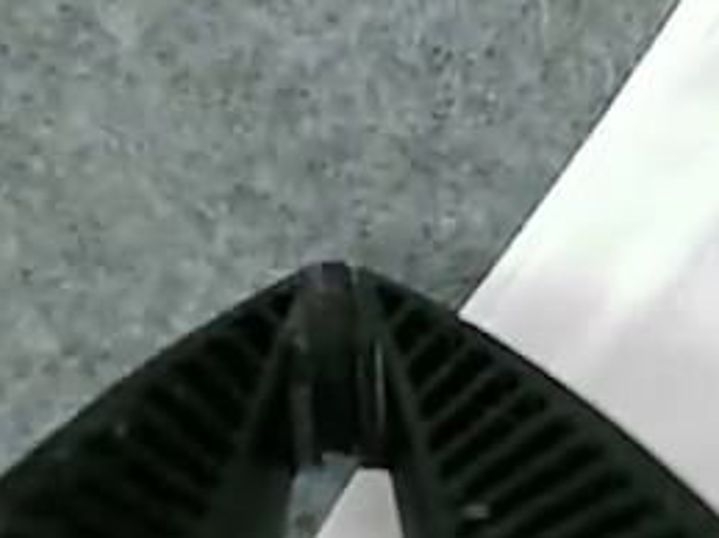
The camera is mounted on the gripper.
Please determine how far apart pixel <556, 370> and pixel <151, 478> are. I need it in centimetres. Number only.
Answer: 5.4
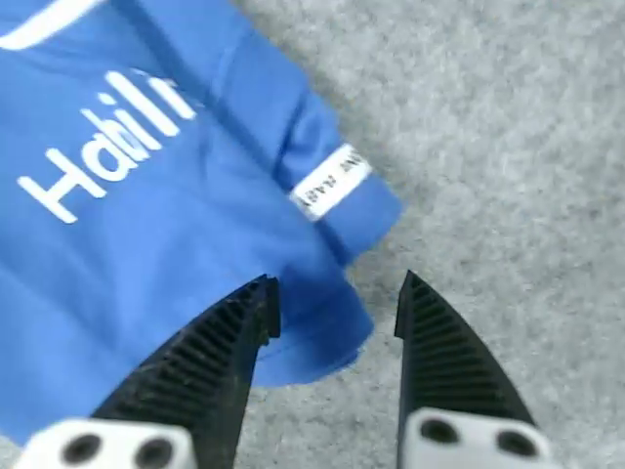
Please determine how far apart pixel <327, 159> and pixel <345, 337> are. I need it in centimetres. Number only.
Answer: 5.9
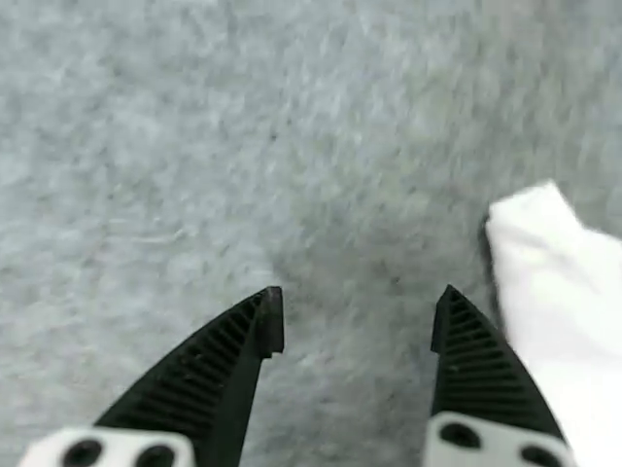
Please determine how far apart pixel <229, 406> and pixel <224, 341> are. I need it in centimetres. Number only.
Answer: 1.6
